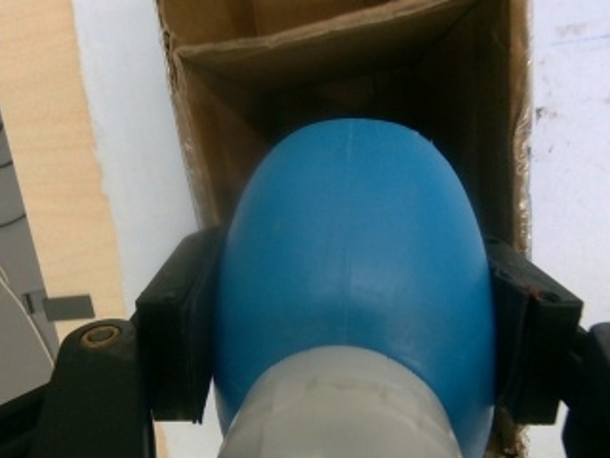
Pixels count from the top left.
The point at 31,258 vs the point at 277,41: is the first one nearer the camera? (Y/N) N
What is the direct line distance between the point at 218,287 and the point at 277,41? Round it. 7cm
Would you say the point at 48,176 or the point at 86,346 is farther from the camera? the point at 48,176
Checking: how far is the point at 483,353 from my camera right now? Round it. 8cm
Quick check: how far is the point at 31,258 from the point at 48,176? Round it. 93cm
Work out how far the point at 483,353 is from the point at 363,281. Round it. 3cm
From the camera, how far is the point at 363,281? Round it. 7cm
